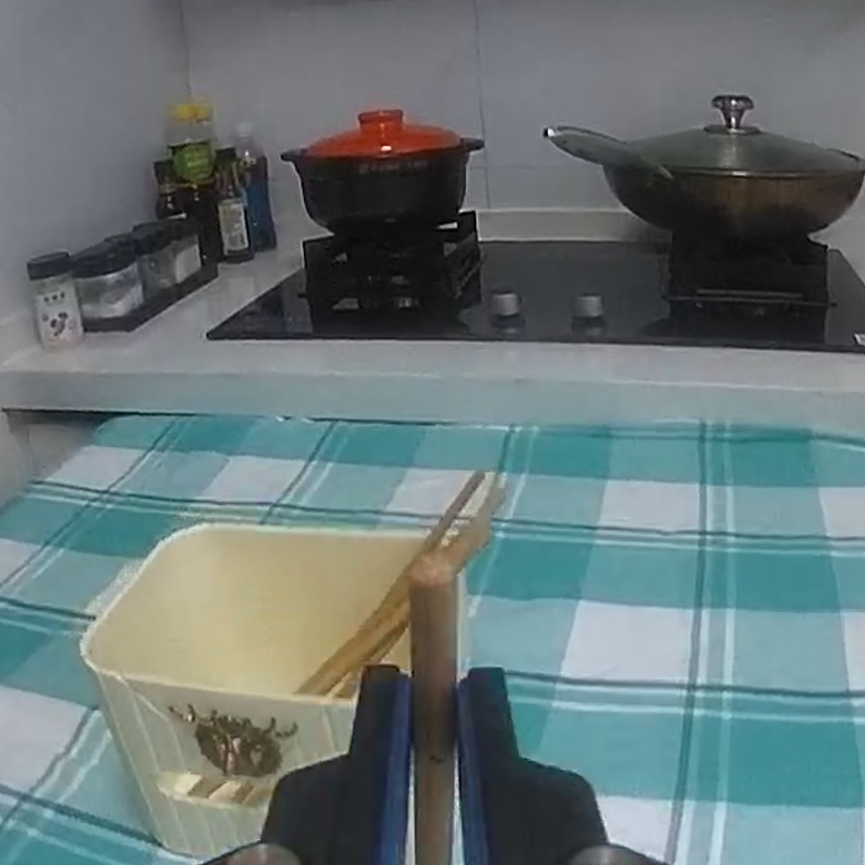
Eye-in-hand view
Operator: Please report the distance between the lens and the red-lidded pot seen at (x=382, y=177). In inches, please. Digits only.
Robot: 39.6
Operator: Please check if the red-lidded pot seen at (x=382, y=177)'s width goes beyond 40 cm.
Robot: nope
